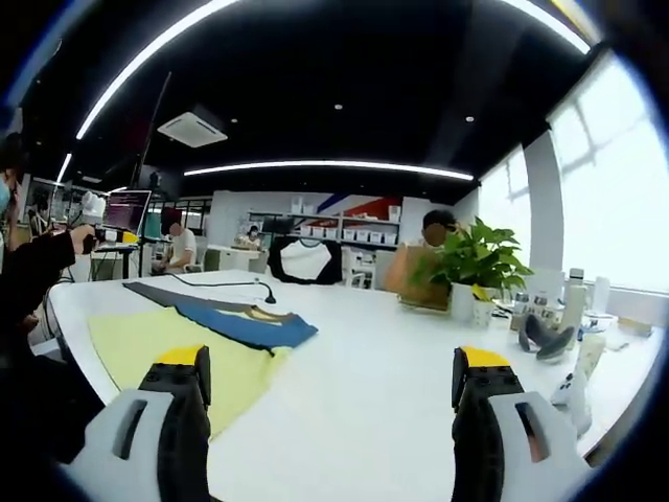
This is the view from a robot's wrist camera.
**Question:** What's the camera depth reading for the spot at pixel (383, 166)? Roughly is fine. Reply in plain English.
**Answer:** Estimated at 368 cm.

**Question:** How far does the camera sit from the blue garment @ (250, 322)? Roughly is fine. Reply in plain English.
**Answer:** That's 46 cm.

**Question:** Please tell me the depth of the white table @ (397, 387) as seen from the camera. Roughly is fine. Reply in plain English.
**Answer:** Around 27 cm.

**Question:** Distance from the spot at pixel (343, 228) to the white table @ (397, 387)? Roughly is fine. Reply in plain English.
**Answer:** The distance is about 514 cm.

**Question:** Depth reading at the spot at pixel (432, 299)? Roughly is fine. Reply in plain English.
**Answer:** 83 cm or so.

